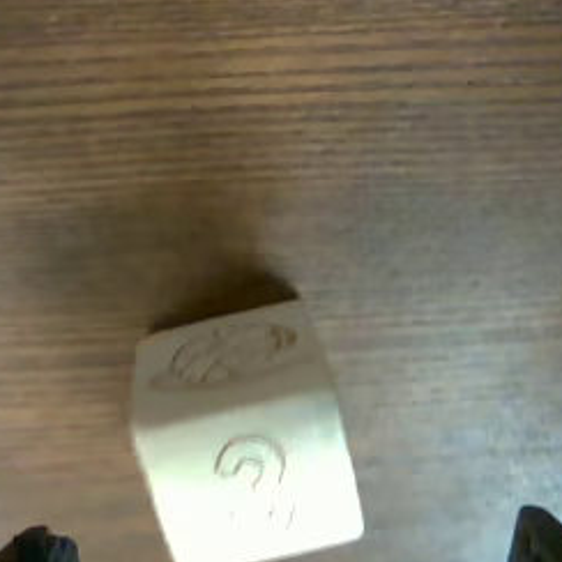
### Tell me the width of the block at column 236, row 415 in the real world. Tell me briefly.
The block at column 236, row 415 is roughly 1 inch across.

